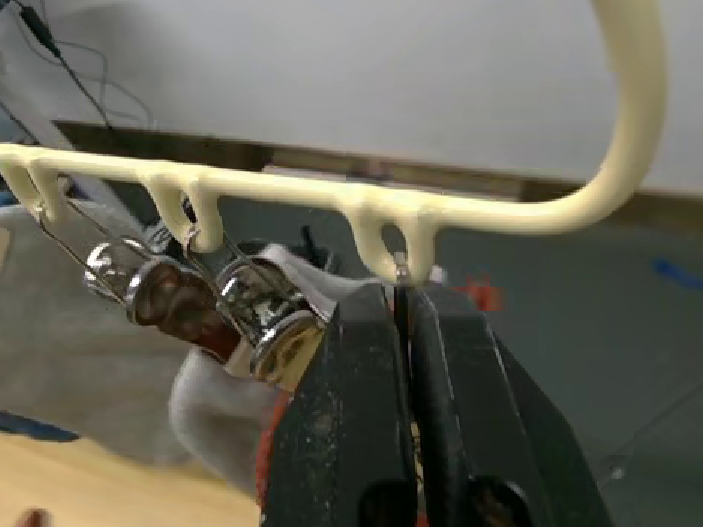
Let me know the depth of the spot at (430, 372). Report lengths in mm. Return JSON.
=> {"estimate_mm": 76}
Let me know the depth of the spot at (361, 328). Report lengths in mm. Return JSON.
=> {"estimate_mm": 79}
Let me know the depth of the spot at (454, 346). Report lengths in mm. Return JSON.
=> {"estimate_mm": 75}
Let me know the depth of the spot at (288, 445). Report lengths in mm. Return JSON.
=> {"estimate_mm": 65}
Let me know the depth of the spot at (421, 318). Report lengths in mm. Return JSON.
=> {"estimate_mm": 86}
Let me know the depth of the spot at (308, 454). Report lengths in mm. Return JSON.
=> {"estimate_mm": 63}
